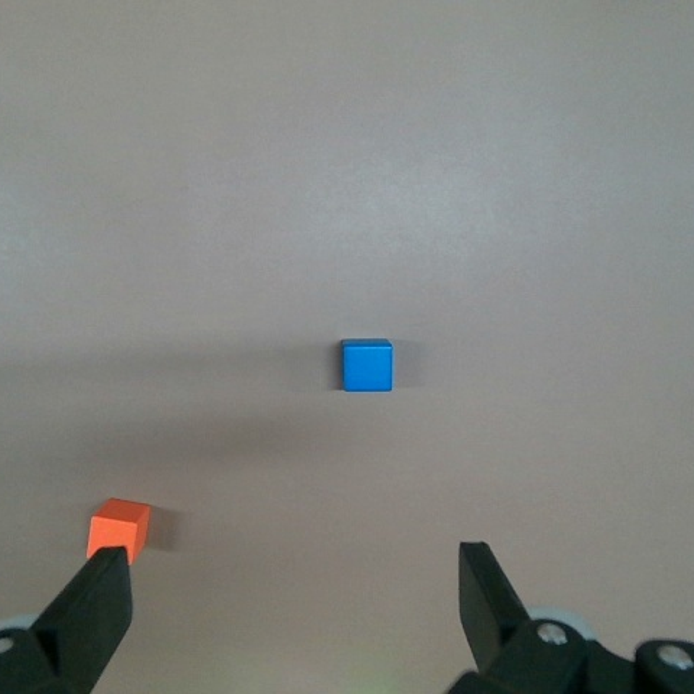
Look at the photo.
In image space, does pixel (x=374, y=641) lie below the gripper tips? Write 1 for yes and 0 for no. 1
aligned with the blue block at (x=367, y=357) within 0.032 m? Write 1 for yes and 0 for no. 0
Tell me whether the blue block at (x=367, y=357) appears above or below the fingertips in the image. above
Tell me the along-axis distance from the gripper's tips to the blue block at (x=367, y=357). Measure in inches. 16.2
